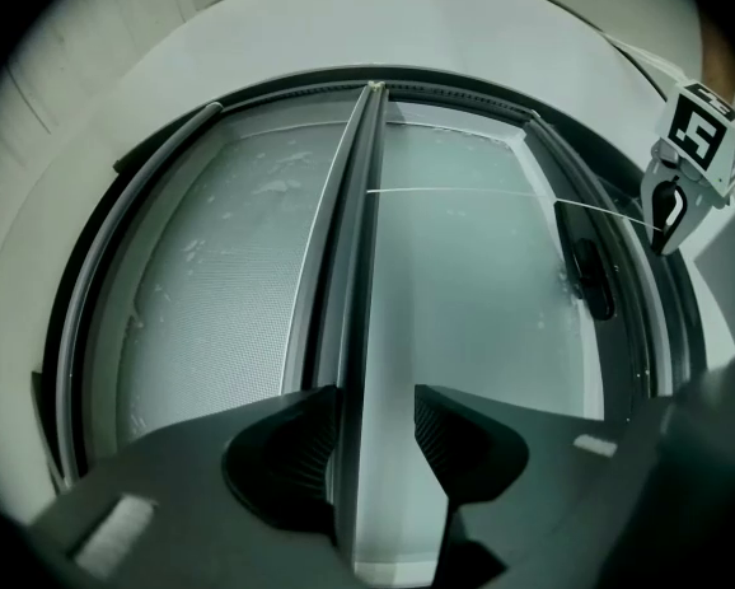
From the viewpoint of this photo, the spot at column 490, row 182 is 0.26 m away.
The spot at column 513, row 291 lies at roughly 0.20 m from the camera.
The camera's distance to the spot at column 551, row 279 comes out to 0.20 m.
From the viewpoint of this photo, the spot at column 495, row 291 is 0.20 m away.
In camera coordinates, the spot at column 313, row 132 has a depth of 0.35 m.
